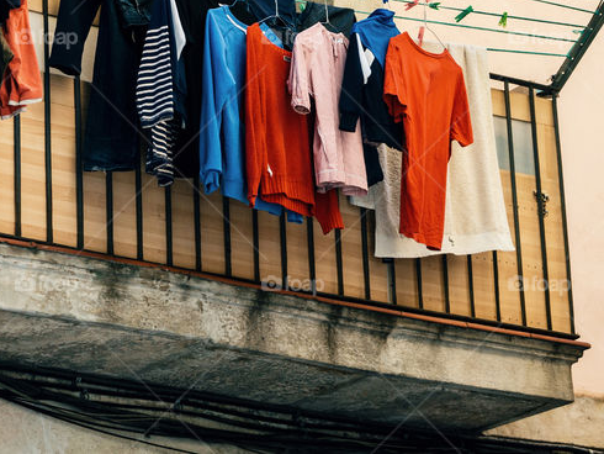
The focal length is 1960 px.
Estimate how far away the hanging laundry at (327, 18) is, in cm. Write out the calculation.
Opposite edges: (297, 16), (356, 21)
Physical span ≈ 26.2 cm
Apparent span = √((356 − 297)² + (21 − 16)²) = 59 px
Distance = focal length × physical span / apparent span = 1960 × 26.2 / 59 = 870.4 cm
